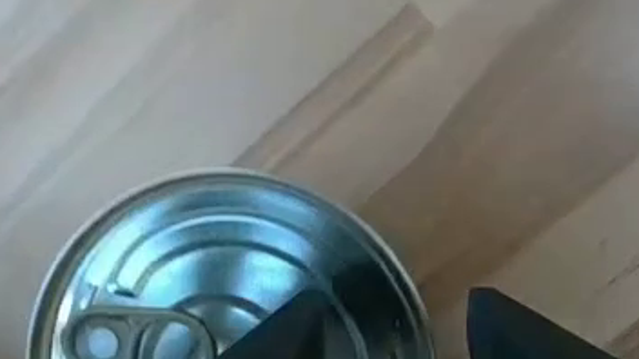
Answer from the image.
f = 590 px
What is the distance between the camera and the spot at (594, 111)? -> That's 0.142 meters.
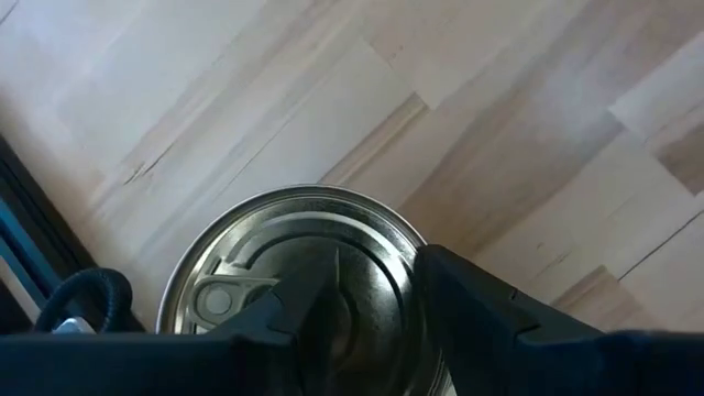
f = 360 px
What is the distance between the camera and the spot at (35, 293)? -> That's 0.162 meters.
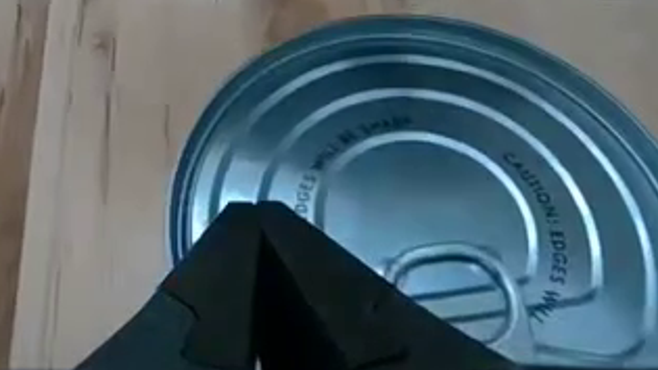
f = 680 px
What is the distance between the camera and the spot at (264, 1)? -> That's 0.174 meters.
